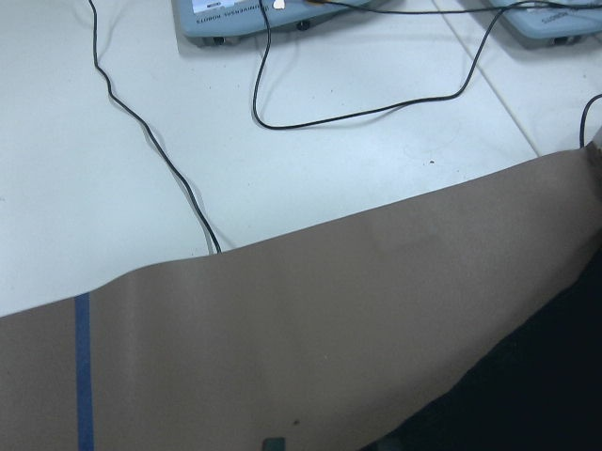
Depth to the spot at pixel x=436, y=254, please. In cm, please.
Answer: 28.2 cm
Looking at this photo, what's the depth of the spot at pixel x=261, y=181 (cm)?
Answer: 45.6 cm
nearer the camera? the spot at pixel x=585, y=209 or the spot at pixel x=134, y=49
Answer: the spot at pixel x=585, y=209
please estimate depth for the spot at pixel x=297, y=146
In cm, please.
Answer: 47.5 cm
